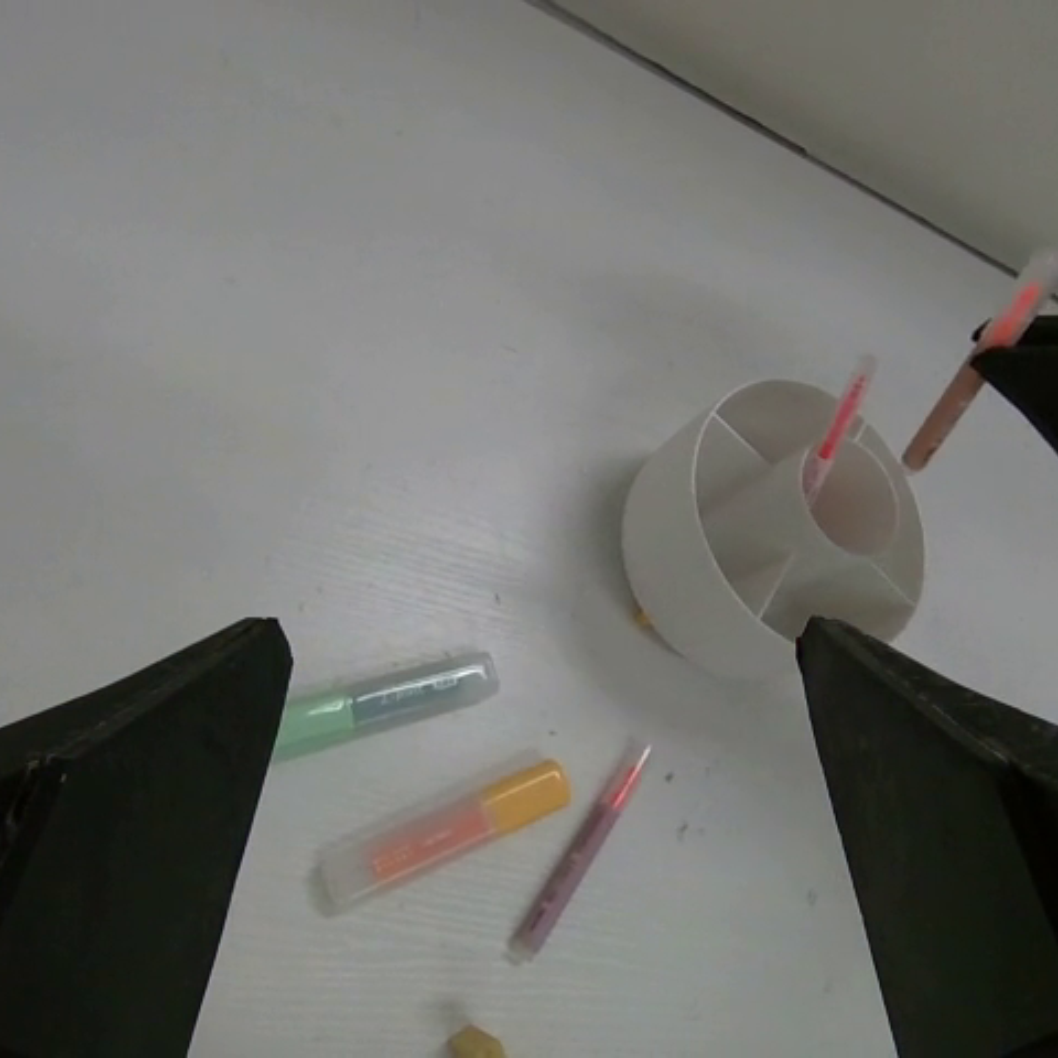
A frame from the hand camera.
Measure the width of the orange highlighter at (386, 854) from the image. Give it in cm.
about 2.9 cm
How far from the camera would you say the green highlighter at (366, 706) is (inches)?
about 15.1 in
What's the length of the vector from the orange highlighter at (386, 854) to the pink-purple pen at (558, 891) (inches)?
about 3.4 in
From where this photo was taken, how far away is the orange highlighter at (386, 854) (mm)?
about 369 mm
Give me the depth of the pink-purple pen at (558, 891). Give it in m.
about 0.405 m
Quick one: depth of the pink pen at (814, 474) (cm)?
about 41.1 cm
